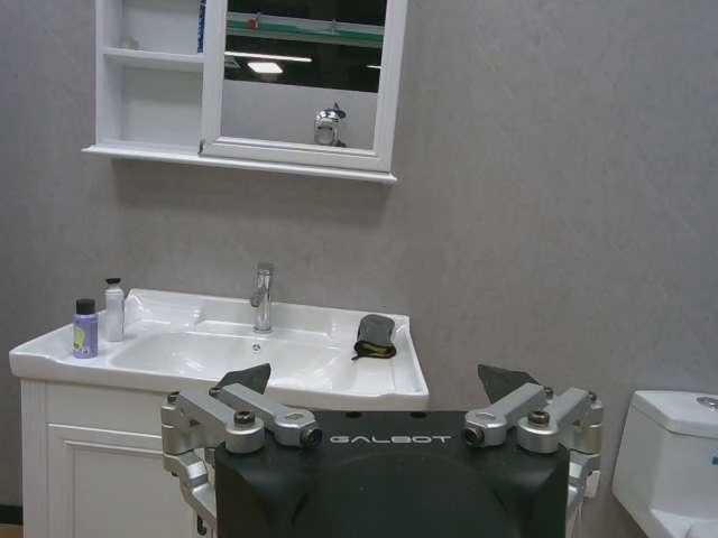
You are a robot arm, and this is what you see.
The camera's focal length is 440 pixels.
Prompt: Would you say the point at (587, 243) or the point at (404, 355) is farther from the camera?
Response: the point at (587, 243)

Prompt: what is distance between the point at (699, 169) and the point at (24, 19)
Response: about 184.1 cm

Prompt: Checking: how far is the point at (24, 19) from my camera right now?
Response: about 115.8 cm

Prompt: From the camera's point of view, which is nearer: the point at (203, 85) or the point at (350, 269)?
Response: the point at (203, 85)

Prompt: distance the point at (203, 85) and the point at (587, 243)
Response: about 108.9 cm

